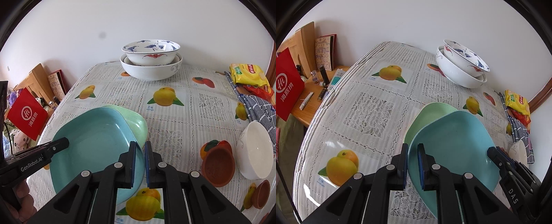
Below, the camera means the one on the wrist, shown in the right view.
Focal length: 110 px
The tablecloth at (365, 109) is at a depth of 0.19 metres.
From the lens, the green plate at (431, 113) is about 0.19 metres away.
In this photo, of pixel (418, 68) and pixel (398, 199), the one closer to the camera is pixel (398, 199).
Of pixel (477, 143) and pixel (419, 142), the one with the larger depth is pixel (477, 143).
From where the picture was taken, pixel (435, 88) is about 0.27 metres away.
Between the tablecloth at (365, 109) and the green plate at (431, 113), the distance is 0.12 metres.
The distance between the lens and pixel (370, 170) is 0.14 metres.
